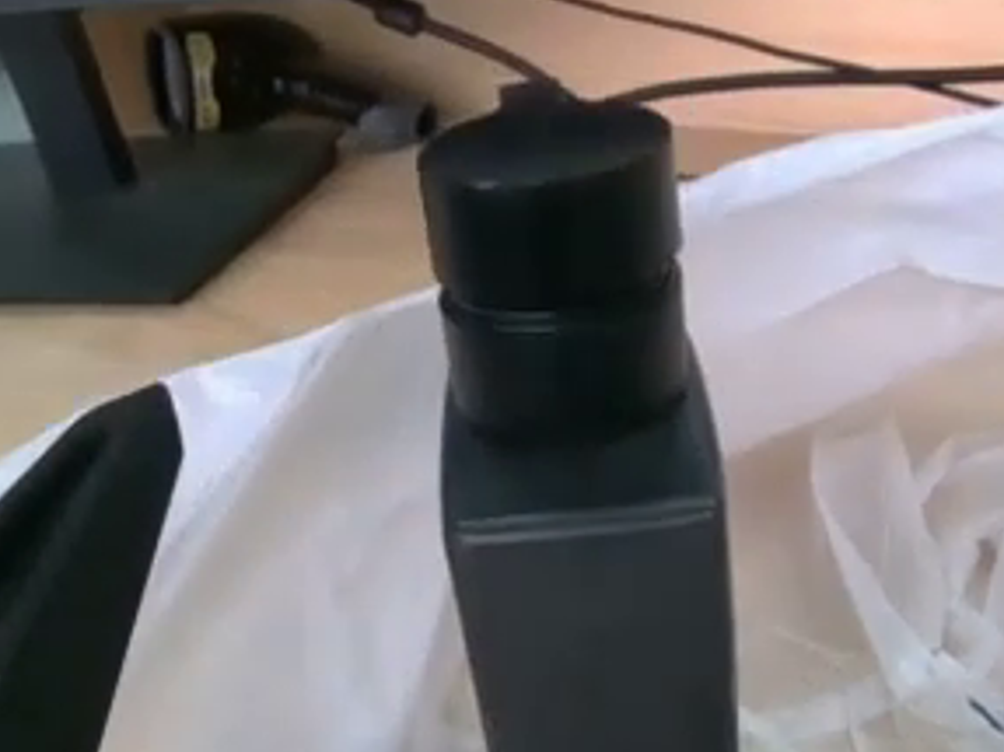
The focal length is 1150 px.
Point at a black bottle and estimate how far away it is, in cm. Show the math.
Location: (585, 498)
Edges: (451, 570), (727, 545)
Apparent size = sqrt((727 - 451)^2 + (570 - 545)^2) = 277 px
Actual size ≈ 3.2 cm
Depth = focal length * actual size / apparent size = 1150 * 3.2 / 277 = 13.3 cm
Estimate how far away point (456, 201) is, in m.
0.126
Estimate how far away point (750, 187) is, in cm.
25.5
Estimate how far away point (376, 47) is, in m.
0.614
